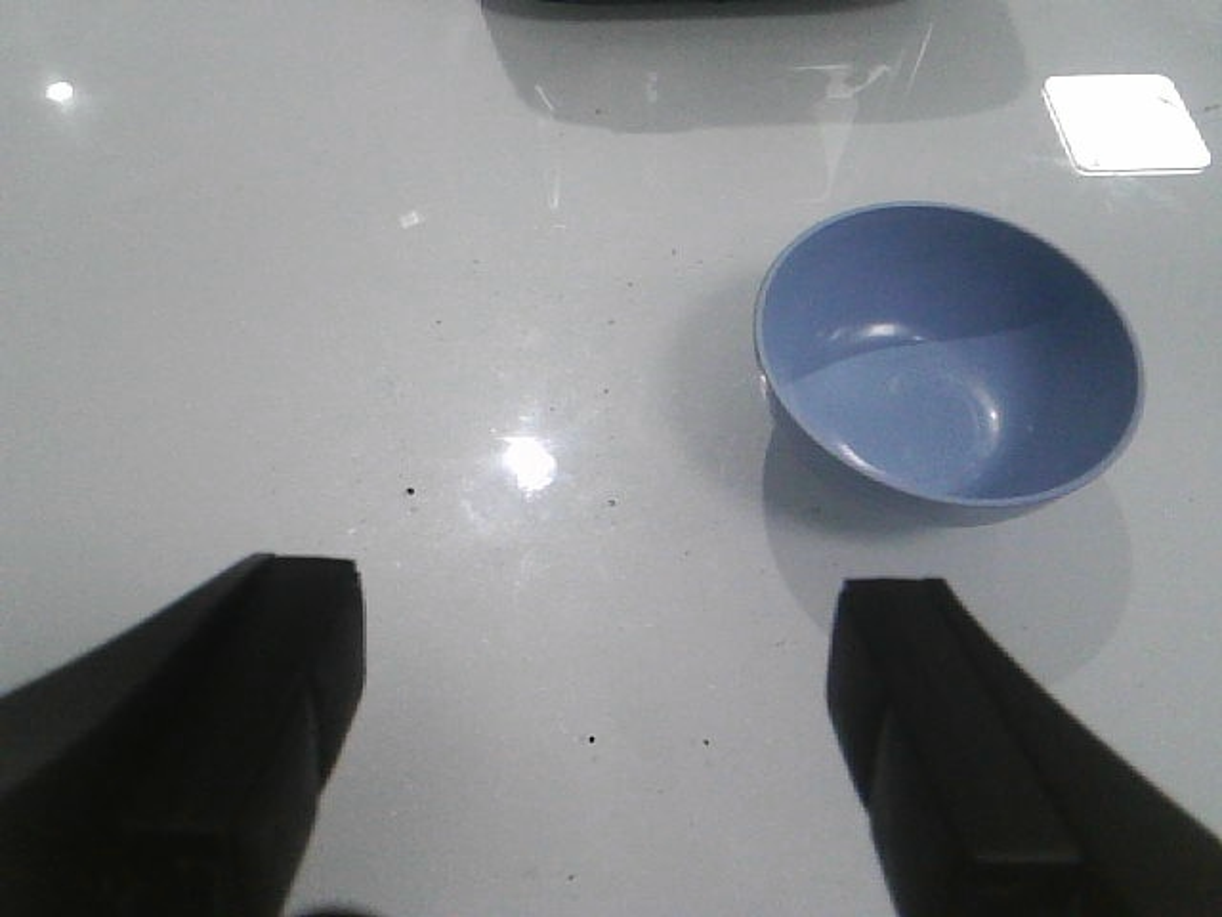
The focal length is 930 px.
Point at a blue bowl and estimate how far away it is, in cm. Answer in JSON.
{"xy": [944, 358], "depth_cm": 39.2}
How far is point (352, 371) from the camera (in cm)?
39.4
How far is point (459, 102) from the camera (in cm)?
48.9
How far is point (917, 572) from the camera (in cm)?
34.7
